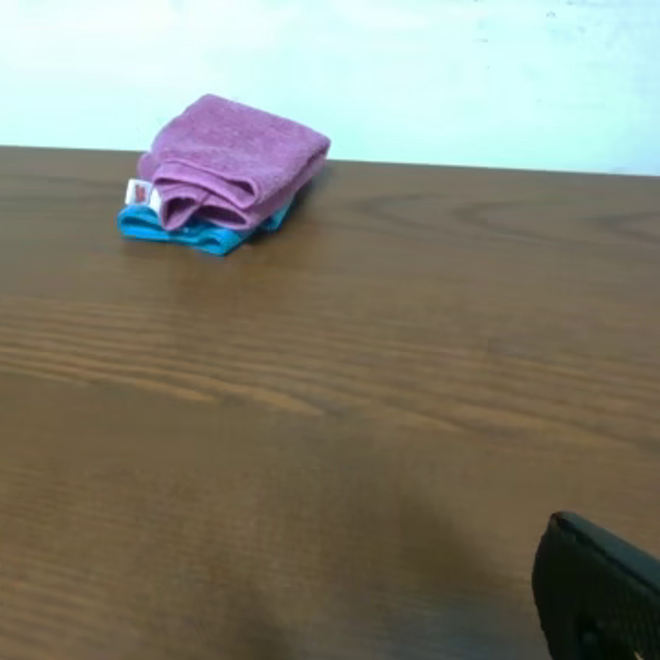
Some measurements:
### Would the gripper still be short of the blue cloth at (206,237) after advancing 700 mm in the direction it points? Return JSON.
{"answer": false}

### With a tolerance of 30 mm, is the gripper pointed at the blue cloth at (206,237)? Return JSON.
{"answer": false}

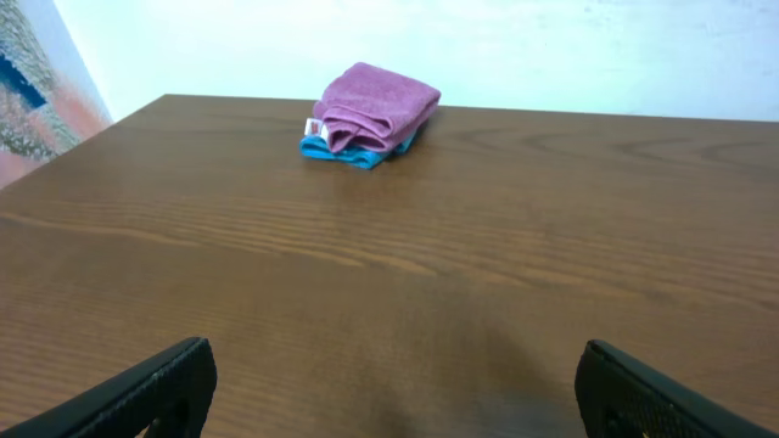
### Would the gripper still be short of the blue cloth at (356,156) after advancing 700 mm in the direction it points? Return JSON.
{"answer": false}

